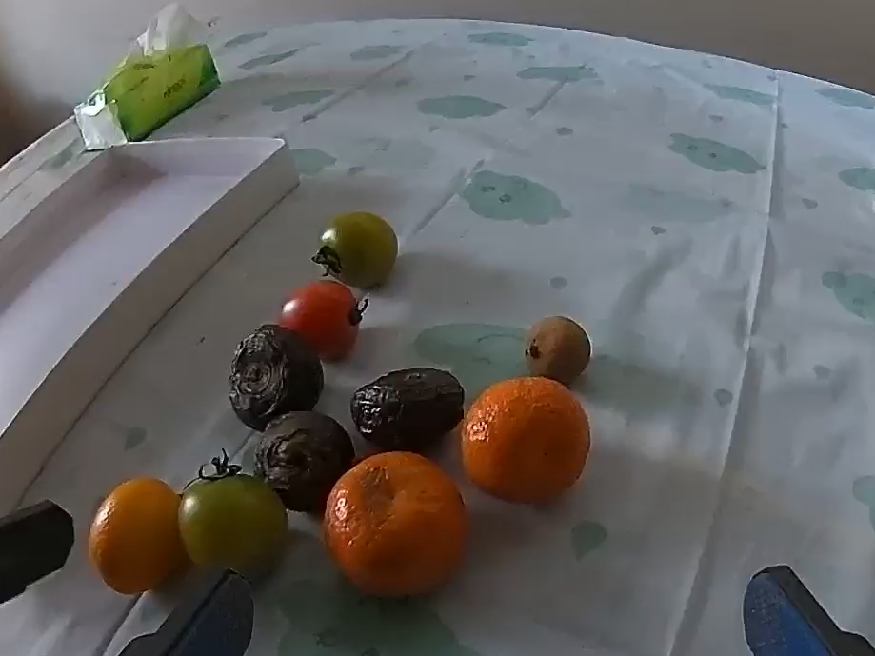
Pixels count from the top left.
width of the orange fruit at column 394, row 518? (Unit: cm)
Answer:
4.1 centimetres
What is the depth value of the white tray? (Unit: cm)
Answer:
26.2 centimetres
checking depth order, the orange fruit at column 394, row 518 or the green tomato at column 357, row 251 nearer the camera?
Answer:
the orange fruit
